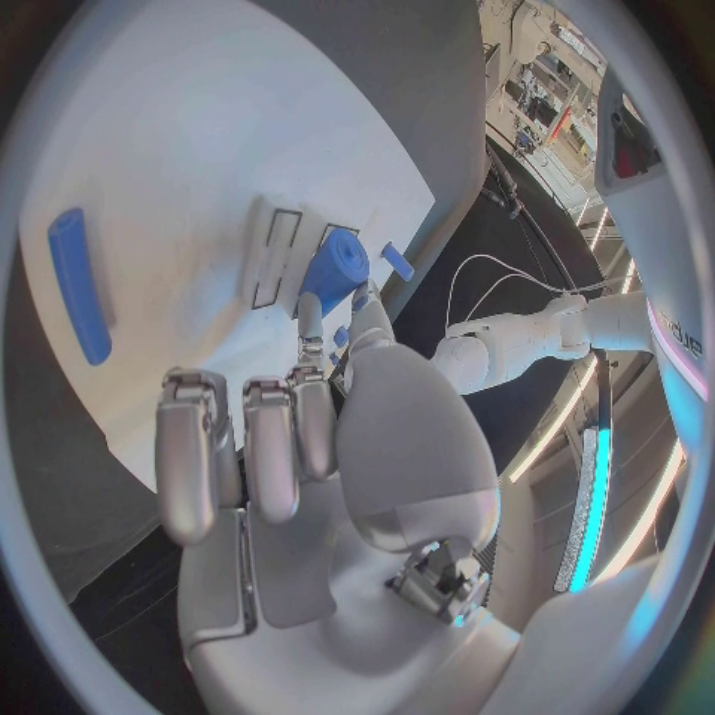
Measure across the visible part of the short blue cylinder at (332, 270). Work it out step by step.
Real size ≈ 4.2 cm
Edges: (310, 291), (360, 244)
Size in the image = √((360 - 310)² + (291 - 244)²) = 69 px
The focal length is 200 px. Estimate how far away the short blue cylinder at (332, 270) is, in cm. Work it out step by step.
Distance = focal length × real size / size in the image = 200 × 4.2 / 69 = 12.2 cm
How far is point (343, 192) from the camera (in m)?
0.13
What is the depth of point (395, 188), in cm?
17.0
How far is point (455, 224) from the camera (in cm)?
51.5
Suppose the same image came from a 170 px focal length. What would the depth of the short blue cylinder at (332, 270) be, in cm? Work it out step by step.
Distance = focal length × real size / size in the image = 170 × 4.2 / 69 = 10.3 cm
